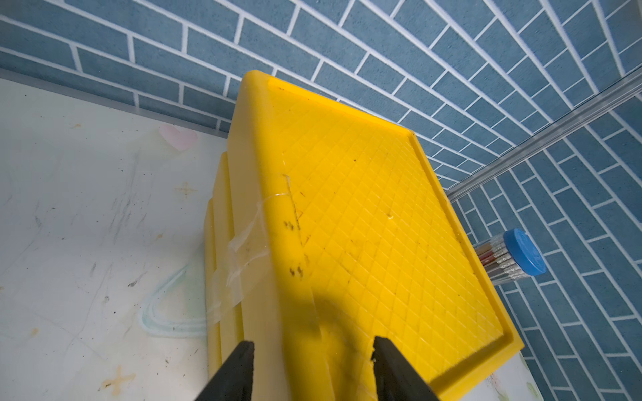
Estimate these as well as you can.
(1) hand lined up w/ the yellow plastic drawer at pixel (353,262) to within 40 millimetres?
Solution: yep
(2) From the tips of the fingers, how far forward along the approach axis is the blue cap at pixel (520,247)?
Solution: 20.3 centimetres
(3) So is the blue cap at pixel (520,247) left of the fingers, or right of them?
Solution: right
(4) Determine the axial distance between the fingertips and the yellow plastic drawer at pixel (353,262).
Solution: 3.8 centimetres
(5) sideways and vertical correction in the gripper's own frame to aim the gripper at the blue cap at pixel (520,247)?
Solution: 29.5 centimetres to the right and 9.5 centimetres down
